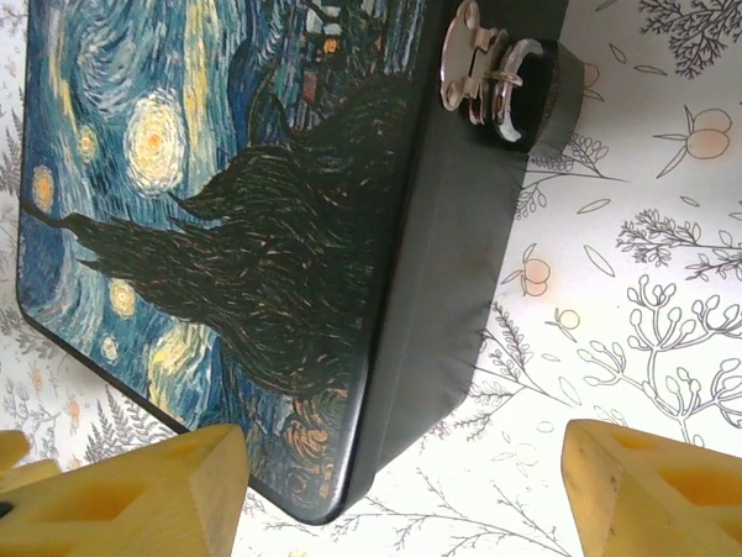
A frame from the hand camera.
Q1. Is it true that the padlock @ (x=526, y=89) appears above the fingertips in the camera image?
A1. yes

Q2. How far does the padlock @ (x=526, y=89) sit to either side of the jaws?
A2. right: 1.3 in

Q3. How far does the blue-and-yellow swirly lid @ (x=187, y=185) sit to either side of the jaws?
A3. left: 2.4 in

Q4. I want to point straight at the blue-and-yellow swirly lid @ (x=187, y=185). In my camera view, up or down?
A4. up

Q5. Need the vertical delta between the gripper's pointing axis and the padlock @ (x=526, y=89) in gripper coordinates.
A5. up: 2.3 in

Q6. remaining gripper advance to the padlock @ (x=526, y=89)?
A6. 2.6 in

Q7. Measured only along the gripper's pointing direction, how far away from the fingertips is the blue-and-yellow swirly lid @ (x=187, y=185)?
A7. 2.6 in

